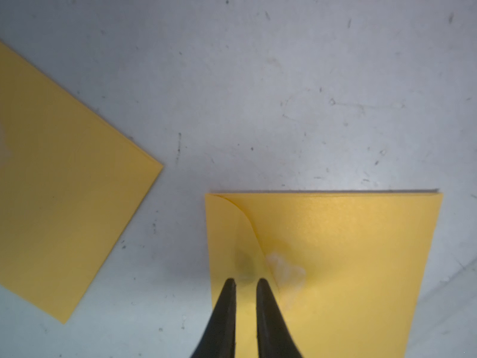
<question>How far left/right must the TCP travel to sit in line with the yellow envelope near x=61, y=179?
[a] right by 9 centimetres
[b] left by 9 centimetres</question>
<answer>b</answer>
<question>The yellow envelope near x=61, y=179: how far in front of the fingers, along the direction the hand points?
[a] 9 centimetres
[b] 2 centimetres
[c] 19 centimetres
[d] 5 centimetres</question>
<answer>b</answer>
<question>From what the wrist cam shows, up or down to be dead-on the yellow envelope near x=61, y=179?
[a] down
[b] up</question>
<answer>b</answer>
